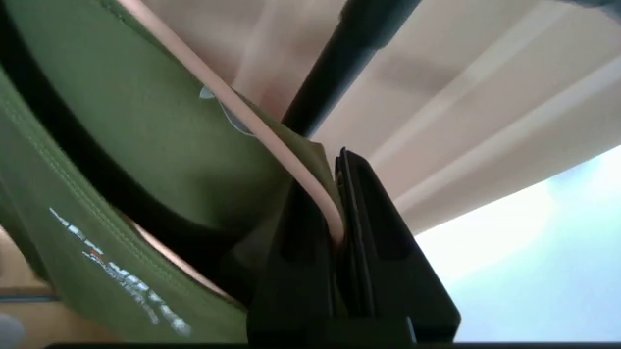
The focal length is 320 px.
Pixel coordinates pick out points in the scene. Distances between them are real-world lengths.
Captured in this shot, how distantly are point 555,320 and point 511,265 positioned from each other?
13.4 cm

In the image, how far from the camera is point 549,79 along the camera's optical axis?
0.495 metres

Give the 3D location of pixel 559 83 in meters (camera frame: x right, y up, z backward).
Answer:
(0.394, 0.144, -0.503)

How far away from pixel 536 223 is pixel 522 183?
9.1 cm

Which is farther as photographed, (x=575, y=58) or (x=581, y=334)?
(x=581, y=334)

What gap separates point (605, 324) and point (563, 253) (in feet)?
0.490

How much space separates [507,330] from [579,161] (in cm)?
41.7

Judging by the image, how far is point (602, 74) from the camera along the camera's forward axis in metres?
0.485

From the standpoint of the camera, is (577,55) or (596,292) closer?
(577,55)

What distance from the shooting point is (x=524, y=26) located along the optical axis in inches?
16.26

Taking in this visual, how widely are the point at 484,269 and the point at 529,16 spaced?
598 mm

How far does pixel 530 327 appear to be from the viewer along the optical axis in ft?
2.366

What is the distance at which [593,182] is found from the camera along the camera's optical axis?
635mm

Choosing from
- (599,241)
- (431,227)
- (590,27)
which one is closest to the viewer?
(590,27)

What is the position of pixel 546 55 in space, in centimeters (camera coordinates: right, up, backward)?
(33.8, 17.1, -45.5)

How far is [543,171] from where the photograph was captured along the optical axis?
0.694 meters

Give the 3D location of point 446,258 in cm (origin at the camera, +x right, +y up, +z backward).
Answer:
(36.4, -22.4, -85.2)

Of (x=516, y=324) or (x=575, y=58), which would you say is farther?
(x=516, y=324)

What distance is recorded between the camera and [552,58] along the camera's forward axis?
0.458 m

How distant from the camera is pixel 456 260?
83.2 centimetres

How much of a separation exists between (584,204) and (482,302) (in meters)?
0.321

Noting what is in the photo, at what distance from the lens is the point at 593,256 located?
64.6 centimetres

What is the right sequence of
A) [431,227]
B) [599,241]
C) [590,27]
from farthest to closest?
[431,227] → [599,241] → [590,27]
